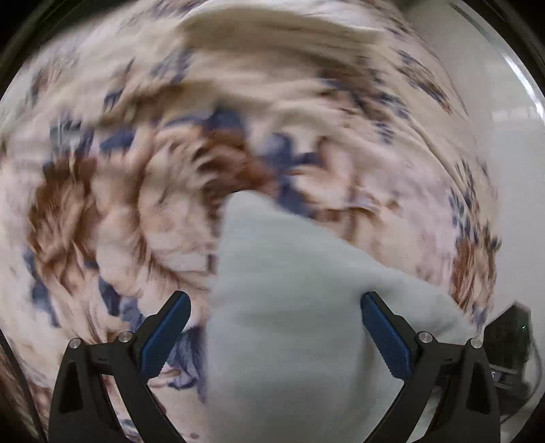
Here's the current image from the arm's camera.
I'm wondering how far pixel x=320, y=219 is from pixel x=162, y=298. Report lengths in cm. Number only. -> 15.4
how far between pixel x=109, y=196 and pixel x=148, y=197
Report lengths in cm. Number only. -> 4.2
camera distance: pixel x=162, y=298 less than pixel x=320, y=219? Write 1 for yes and 0 for no. -> 1
checking depth order, pixel x=102, y=253 or pixel x=184, y=82 nearer the camera? -> pixel x=102, y=253
From pixel x=184, y=82, how far is pixel x=391, y=249 (cm)? Number only. -> 29.2
distance camera pixel x=109, y=196
Report lengths in cm. Number only. -> 14.3
